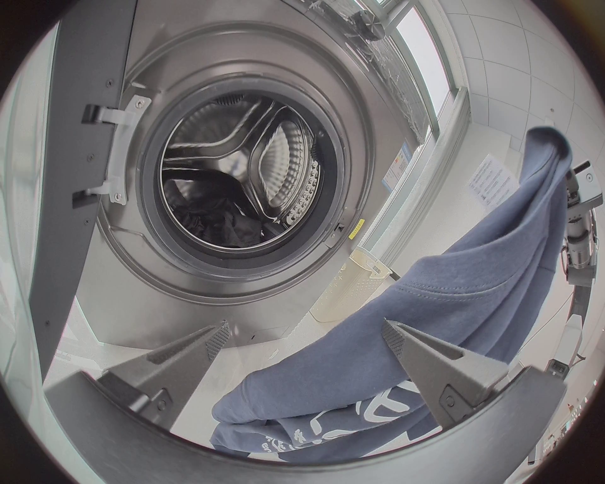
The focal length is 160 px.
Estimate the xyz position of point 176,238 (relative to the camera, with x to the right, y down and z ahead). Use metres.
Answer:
(-0.201, -0.004, 0.221)

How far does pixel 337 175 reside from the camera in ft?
0.89

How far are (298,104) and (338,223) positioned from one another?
235mm

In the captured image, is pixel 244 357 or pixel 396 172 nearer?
pixel 396 172

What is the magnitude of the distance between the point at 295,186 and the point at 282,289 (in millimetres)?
385

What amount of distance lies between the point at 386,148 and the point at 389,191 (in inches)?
4.40

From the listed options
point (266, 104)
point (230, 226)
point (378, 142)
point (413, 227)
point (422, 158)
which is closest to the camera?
point (378, 142)

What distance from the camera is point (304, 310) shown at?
1.579ft

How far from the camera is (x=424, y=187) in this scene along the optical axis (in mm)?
1539

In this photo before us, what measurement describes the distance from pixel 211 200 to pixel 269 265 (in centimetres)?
23.8

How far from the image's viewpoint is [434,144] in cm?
148.3

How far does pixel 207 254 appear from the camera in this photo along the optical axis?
287mm

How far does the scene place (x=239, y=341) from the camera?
1.370 feet

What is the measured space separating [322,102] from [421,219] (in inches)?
94.04

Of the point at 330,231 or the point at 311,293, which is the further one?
the point at 311,293

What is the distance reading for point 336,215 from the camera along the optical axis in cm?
32.8

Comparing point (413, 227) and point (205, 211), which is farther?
point (413, 227)

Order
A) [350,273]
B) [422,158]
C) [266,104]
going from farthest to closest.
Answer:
[422,158] → [350,273] → [266,104]

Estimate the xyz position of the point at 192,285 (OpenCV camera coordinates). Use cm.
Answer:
(-19.5, 7.8, 25.1)

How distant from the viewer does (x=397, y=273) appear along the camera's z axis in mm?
2214

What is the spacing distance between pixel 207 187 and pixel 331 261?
0.40 m

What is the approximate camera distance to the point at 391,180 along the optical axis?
340 mm

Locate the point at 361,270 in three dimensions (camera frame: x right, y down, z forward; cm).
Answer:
(22.8, 11.5, 61.0)
